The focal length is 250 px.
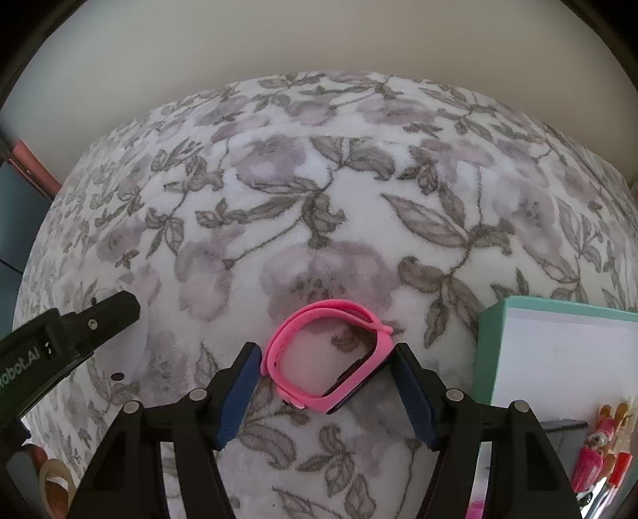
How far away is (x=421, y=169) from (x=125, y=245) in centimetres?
26.0

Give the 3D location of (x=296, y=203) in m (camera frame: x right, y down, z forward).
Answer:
(-0.018, -0.052, 0.159)

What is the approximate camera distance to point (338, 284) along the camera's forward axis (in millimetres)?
136

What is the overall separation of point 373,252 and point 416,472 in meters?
0.129

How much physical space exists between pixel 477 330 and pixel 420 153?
122 mm

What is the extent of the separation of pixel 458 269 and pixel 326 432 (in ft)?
0.385

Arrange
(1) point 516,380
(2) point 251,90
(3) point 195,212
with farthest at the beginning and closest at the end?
(2) point 251,90, (3) point 195,212, (1) point 516,380

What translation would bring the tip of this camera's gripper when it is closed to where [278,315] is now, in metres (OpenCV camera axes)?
(-0.026, -0.017, 0.006)

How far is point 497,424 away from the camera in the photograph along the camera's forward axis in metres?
0.056

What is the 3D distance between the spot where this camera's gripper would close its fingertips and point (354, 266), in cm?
4.9

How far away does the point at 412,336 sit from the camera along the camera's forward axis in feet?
0.399

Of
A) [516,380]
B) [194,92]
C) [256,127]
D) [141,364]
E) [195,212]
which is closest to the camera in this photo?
[516,380]

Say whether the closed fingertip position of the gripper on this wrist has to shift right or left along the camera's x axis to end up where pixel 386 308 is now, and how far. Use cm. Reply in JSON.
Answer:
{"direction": "right", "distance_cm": 3.3}

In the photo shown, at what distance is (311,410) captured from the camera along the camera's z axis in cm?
11.6

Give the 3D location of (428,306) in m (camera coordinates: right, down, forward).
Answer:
(0.058, 0.014, 0.125)

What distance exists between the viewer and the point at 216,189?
174 millimetres

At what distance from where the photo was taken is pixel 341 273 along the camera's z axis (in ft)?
0.454

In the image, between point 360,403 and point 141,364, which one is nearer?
point 360,403

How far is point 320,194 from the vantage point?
0.159 metres

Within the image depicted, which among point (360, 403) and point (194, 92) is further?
point (194, 92)

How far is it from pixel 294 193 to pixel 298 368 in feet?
0.374

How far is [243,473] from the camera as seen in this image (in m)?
0.105

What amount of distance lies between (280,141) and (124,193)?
210mm

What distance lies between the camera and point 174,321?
0.143 metres

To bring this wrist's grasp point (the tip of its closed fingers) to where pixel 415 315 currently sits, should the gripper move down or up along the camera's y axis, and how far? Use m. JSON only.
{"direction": "up", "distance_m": 0.018}

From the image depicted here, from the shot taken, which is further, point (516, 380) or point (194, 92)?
point (194, 92)

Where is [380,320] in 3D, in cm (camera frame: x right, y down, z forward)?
(3.0, 2.1, 12.7)
